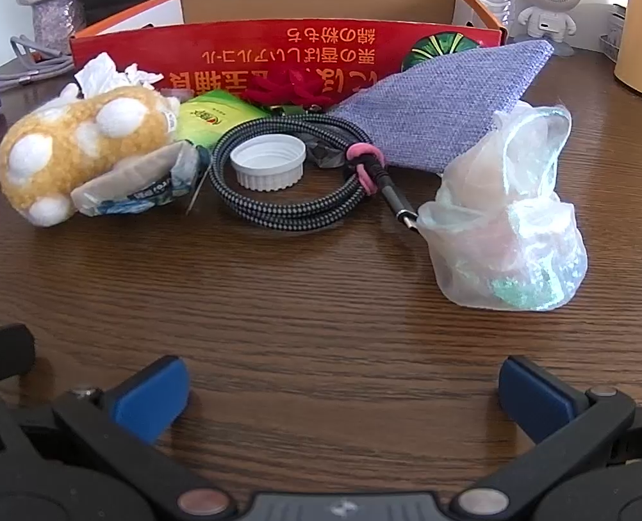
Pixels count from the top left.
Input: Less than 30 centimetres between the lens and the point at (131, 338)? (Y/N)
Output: Y
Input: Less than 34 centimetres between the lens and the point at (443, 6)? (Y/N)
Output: N
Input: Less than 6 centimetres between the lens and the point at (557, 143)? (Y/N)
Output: N
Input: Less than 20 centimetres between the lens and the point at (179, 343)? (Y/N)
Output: Y
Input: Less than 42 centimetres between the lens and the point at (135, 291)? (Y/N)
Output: Y
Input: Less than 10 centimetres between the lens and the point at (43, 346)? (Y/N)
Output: N
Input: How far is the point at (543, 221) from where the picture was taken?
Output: approximately 14.7 centimetres
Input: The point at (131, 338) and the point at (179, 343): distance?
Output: approximately 2.1 centimetres
